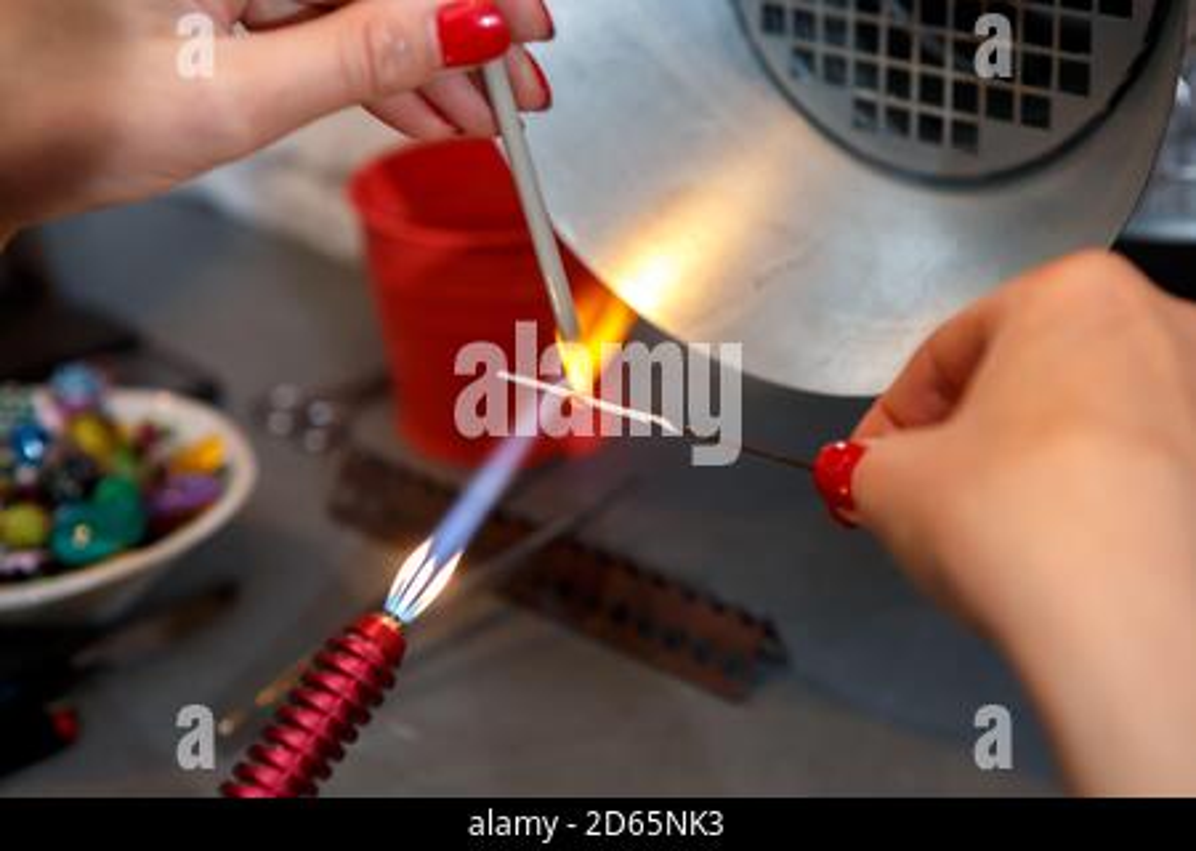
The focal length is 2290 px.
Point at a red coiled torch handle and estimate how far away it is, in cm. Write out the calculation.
Location: (322, 714)
Endpoints: (253, 796), (397, 620)
Span in the image = √((397 − 253)² + (796 − 620)²) = 227 px
Physical span ≈ 4.5 cm
Depth = focal length × physical span / span in the image = 2290 × 4.5 / 227 = 45.4 cm
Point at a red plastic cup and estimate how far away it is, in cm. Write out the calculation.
Location: (455, 283)
Endpoints: (434, 144), (479, 461)
Span in the image = √((479 − 434)² + (461 − 144)²) = 320 px
Physical span ≈ 9.9 cm
Depth = focal length × physical span / span in the image = 2290 × 9.9 / 320 = 70.8 cm
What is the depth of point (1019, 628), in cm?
40.1
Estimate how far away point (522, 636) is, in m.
0.646
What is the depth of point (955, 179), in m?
0.548
